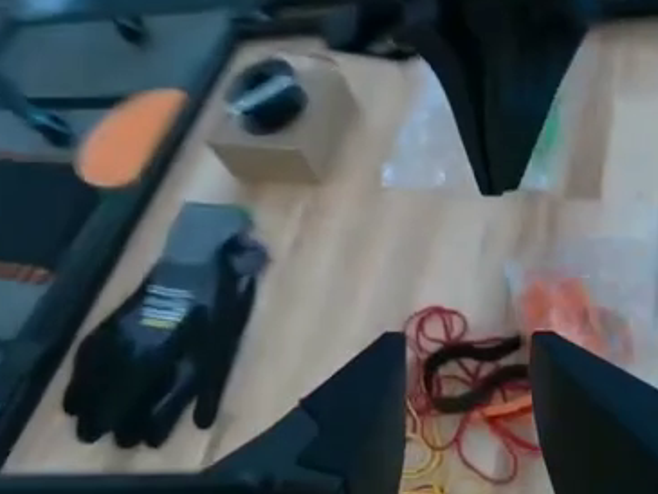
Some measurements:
The small cardboard box at (269, 157) and the black glove at (164, 338): distance?
Around 186 mm.
What depth does the camera see the spot at (350, 422) at?
69 mm from the camera.
How much deeper does the spot at (128, 22) sit in the image than the small cardboard box at (269, 157)?
2059 mm.
does the black glove at (164, 338) sit further than 300 mm away from the lens
Yes.
Give me the range from the camera to the spot at (213, 345).
Maybe 496 mm.
Can you see whether the spot at (429, 267) or the spot at (640, 368) is farther from the camera?
The spot at (429, 267) is further away.
does the spot at (191, 103) sit further than 1000 mm away from the lens
No.
